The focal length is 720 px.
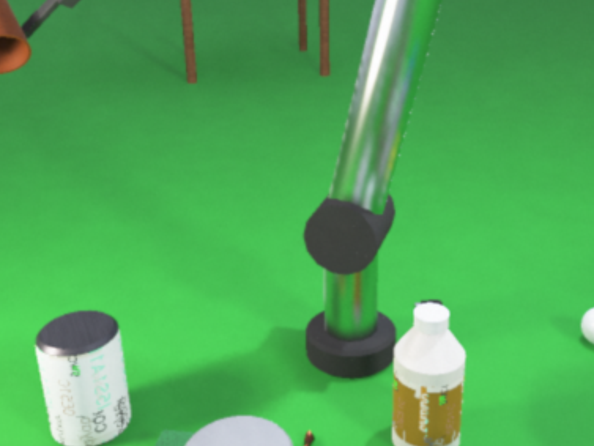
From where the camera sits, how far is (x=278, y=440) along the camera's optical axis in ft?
1.676

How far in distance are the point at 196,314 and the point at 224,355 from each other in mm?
99

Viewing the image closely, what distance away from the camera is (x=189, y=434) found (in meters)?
0.676

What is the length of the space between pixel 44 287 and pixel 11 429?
28.6 cm

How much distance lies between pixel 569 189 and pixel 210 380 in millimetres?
761

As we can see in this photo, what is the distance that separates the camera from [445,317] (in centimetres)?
63.1

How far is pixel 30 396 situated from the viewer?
777 millimetres

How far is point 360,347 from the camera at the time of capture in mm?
774

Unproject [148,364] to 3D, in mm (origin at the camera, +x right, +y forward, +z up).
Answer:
(-163, 820, -156)

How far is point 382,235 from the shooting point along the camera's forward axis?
72.9cm

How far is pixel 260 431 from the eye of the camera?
52.0cm

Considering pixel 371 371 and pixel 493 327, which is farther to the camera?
pixel 493 327

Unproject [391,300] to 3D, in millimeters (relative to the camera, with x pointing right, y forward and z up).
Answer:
(121, 928, -98)

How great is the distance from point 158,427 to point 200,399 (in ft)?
0.180

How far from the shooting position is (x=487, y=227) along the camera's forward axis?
1115mm

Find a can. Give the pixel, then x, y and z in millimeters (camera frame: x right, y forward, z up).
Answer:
(84, 379), at (-190, 667, -139)

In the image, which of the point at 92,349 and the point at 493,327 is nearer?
the point at 92,349
